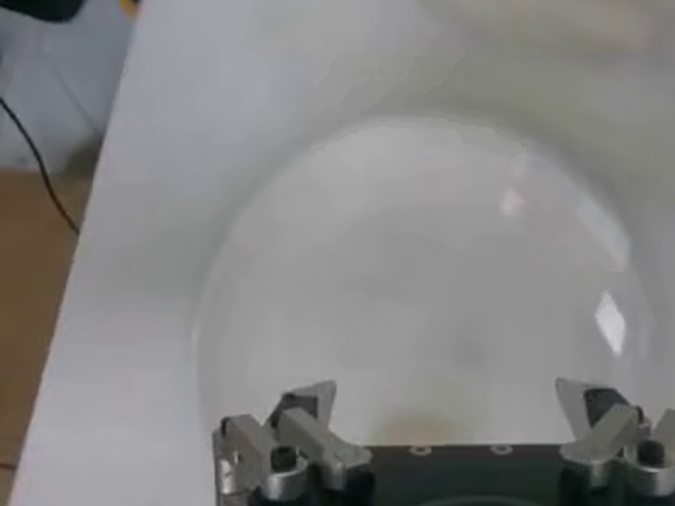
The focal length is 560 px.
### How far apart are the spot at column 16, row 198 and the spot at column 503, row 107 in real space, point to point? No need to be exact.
97 cm.

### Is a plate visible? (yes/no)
Yes.

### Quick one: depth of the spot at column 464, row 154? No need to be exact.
38 cm.

